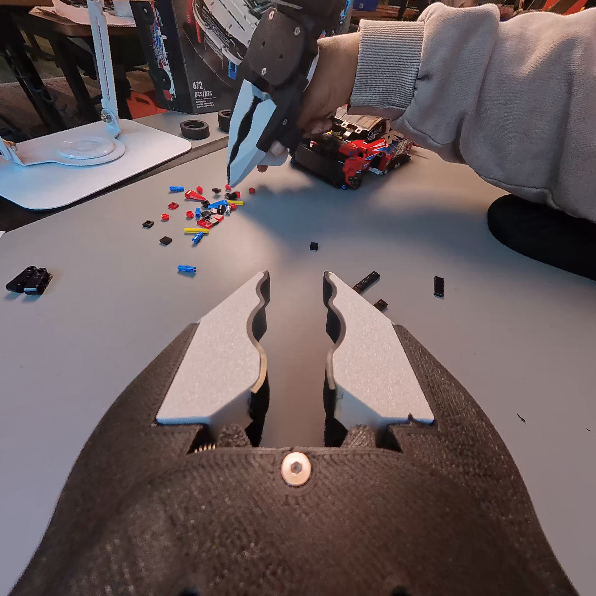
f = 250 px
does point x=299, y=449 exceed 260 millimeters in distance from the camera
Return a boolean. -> false
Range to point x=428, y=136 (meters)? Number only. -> 0.279
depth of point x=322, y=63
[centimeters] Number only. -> 24.3
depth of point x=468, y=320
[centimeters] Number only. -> 22.0
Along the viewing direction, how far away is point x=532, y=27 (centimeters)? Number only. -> 21.8
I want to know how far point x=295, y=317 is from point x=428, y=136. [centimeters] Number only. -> 25.6
